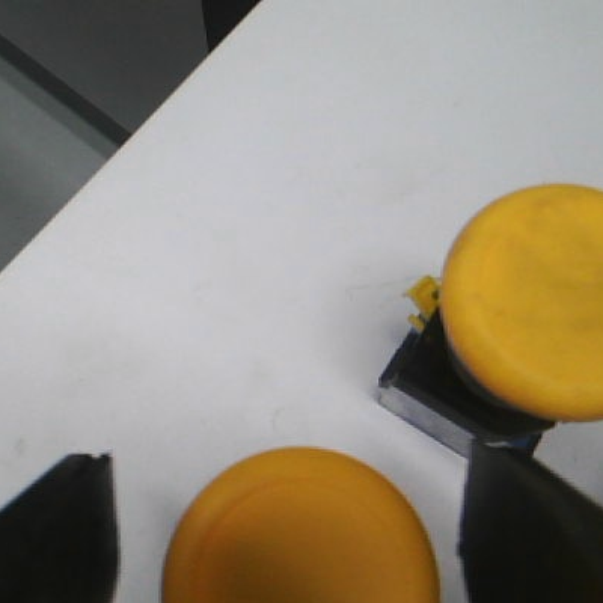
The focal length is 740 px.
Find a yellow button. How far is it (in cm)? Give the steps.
Position in the image: (300, 594)
Opposite edges: (163, 585), (437, 585)
Apparent span = 437 - 163 = 274 px
Actual span ~ 3.8 cm
Distance = focal length * actual span / apparent span = 740 * 3.8 / 274 = 10.3 cm
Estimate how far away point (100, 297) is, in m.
0.19
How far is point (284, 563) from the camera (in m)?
0.10
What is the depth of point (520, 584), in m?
0.10
